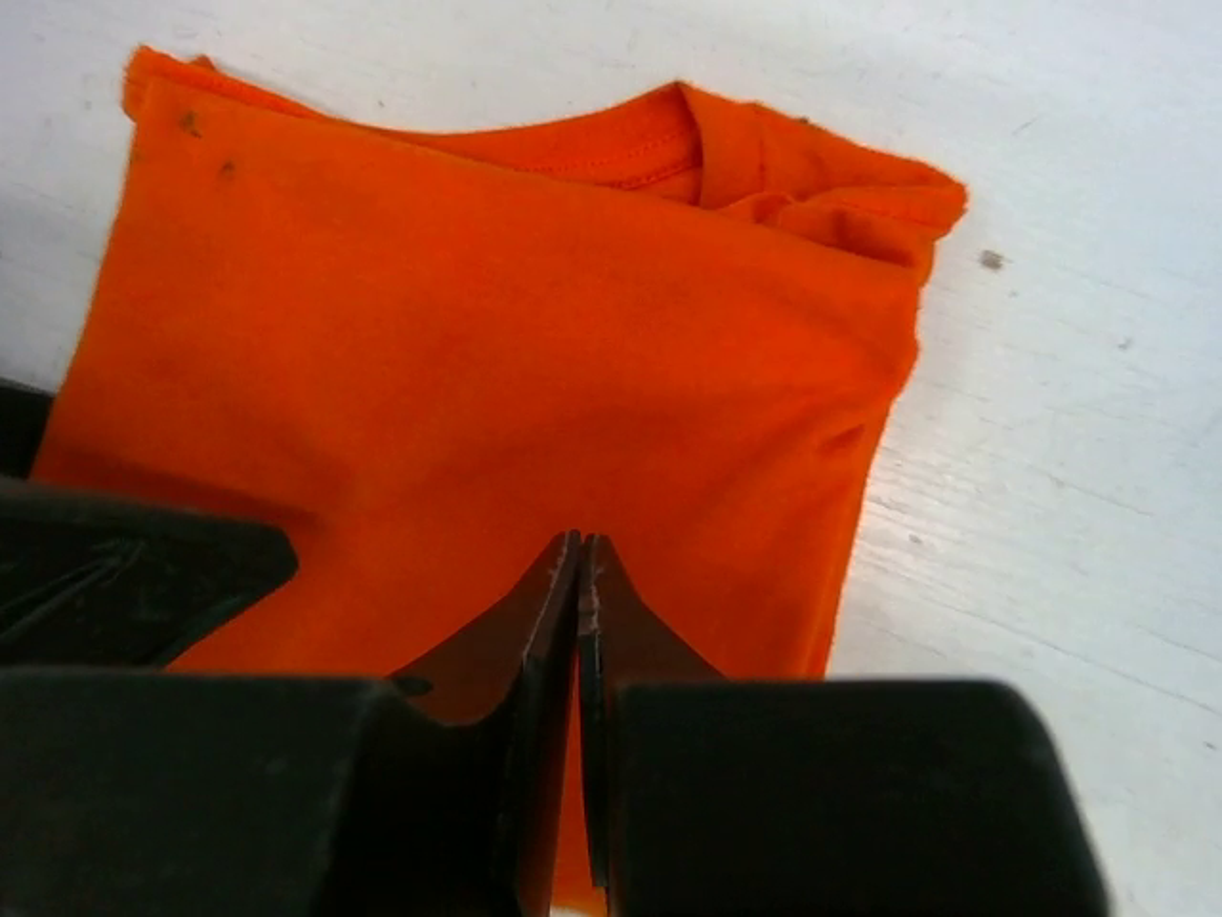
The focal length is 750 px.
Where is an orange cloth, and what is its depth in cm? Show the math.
Pixel: (422, 352)
Edges: (76, 353), (888, 405)
Span in the image = sqrt((888 - 76)^2 + (405 - 353)^2) = 814 px
Physical span: about 21.0 cm
Distance = focal length * physical span / span in the image = 750 * 21.0 / 814 = 19.3 cm
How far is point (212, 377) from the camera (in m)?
0.195
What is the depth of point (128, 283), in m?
0.196
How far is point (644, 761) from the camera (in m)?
0.033
